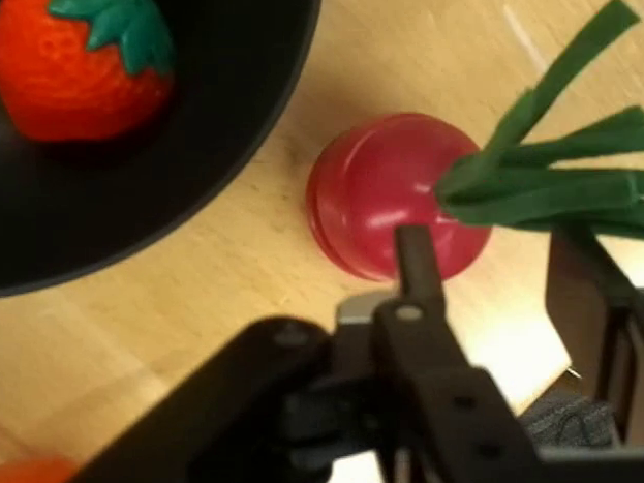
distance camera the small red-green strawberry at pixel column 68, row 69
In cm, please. 20.4 centimeters
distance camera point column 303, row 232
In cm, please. 26.0 centimeters
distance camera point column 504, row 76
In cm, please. 26.4 centimeters
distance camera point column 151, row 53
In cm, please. 21.4 centimeters
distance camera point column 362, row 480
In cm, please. 29.3 centimeters
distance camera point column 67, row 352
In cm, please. 25.3 centimeters
